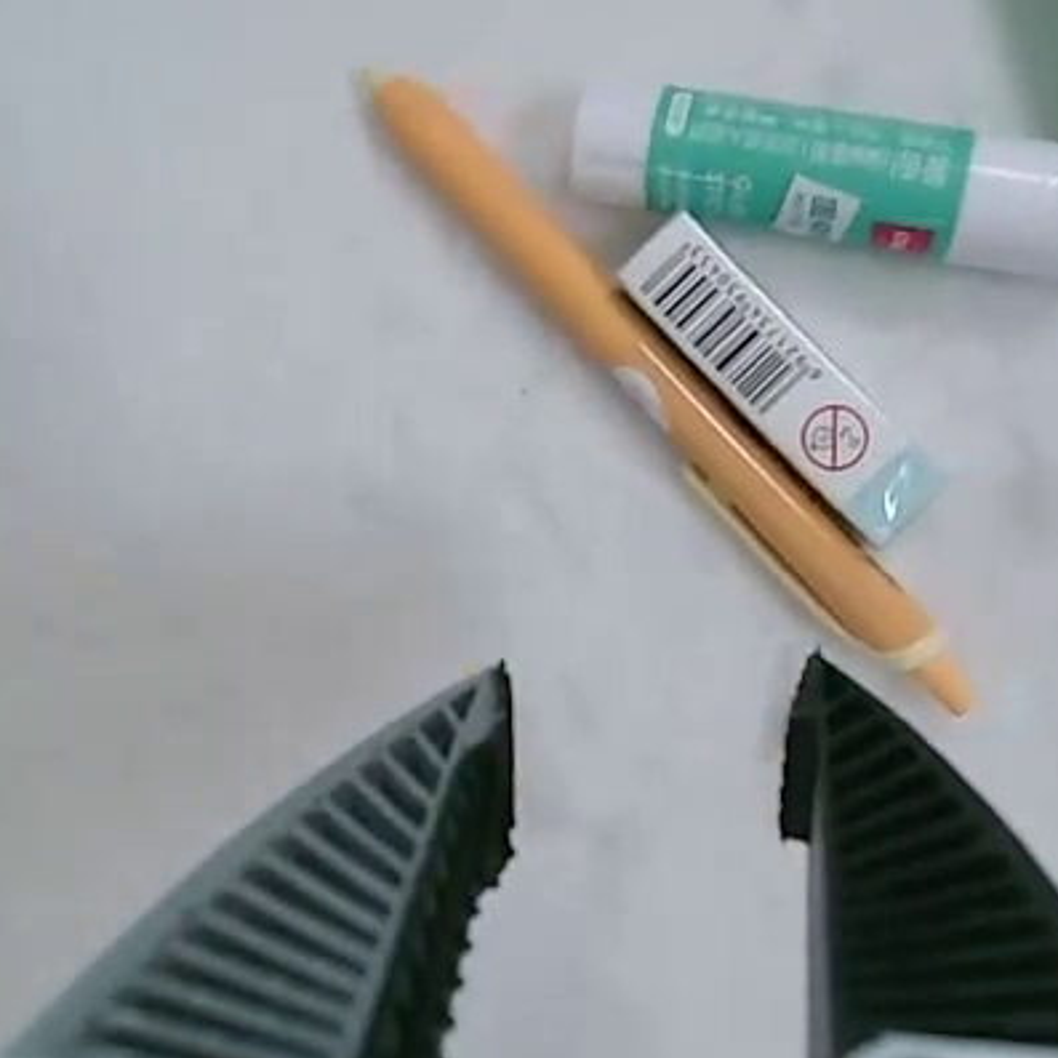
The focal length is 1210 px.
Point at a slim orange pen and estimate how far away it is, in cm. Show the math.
Position in the image: (784, 521)
Edges: (369, 75), (962, 710)
Size in the image = sqrt((962 - 369)**2 + (710 - 75)**2) = 869 px
True size ~ 13.4 cm
Distance from the camera = focal length * true size / size in the image = 1210 * 13.4 / 869 = 18.7 cm
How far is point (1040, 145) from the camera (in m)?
0.17
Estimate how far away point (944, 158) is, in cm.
16.8
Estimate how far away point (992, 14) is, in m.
0.18
